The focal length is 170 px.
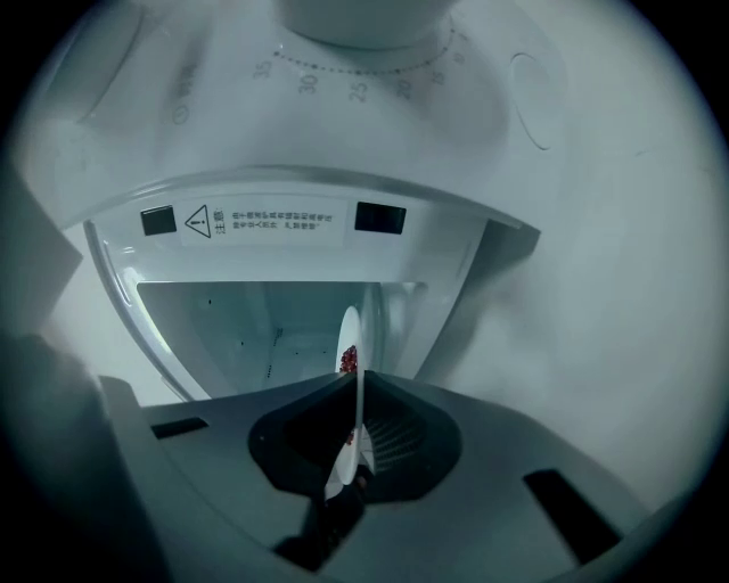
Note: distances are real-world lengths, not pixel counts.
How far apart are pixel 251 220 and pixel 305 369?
1.173 ft

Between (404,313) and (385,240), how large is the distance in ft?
0.218

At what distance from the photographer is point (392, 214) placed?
0.072m

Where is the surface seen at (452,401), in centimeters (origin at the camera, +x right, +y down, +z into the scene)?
(3.9, 4.8, 6.3)

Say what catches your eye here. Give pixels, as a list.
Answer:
- plate (351,341)
- dial (366,23)

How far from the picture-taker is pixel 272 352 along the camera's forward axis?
0.346 m

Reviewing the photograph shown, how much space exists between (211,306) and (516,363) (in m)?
0.290

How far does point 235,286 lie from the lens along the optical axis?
229 mm

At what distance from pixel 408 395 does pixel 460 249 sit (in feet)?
0.268

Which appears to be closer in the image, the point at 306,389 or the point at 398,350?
the point at 306,389

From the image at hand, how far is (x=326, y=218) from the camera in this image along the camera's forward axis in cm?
6.8

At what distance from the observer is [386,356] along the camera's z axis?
158mm

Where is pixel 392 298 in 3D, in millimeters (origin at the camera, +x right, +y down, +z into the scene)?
(24, 7, 143)

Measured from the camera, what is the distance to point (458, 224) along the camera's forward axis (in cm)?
8.0

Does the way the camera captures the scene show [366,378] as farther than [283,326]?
No

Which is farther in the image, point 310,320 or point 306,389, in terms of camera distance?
point 310,320

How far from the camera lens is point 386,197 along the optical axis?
2.63 inches

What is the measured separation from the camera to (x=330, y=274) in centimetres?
8.3
